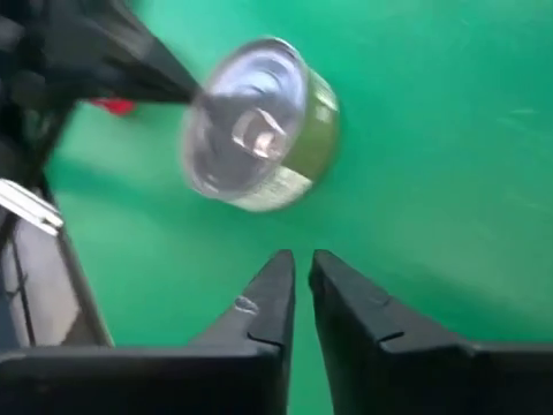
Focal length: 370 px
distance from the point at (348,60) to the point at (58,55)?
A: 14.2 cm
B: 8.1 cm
A: 14.2 cm
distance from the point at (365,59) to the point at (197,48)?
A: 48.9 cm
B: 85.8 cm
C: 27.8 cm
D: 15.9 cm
D: 15.9 cm
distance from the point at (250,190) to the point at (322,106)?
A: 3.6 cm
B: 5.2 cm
B: 5.2 cm
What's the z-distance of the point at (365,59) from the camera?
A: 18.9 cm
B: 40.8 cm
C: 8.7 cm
A: 18.9 cm
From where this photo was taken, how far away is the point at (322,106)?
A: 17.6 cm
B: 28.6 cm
A: 17.6 cm
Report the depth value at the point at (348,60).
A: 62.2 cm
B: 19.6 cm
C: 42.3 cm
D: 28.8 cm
B: 19.6 cm
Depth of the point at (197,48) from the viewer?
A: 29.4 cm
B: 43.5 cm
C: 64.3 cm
A: 29.4 cm
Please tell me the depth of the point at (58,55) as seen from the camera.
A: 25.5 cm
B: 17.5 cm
B: 17.5 cm
